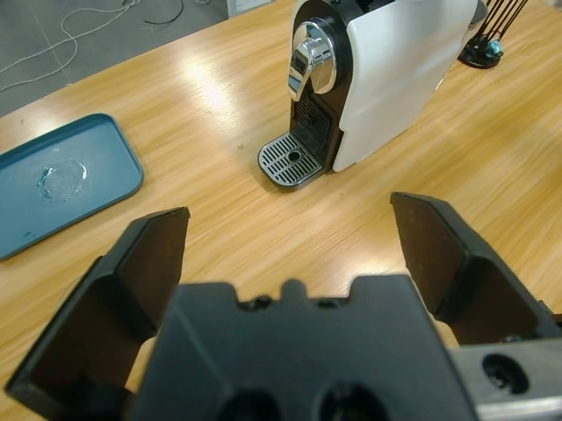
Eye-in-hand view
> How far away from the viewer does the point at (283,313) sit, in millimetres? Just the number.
52
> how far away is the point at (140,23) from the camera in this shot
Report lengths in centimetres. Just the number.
162.6
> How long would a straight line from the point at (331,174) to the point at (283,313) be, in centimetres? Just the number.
38.2
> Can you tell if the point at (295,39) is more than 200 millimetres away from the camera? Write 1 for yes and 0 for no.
1
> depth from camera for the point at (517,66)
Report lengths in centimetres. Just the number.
53.5
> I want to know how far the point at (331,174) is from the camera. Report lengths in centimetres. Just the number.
41.4
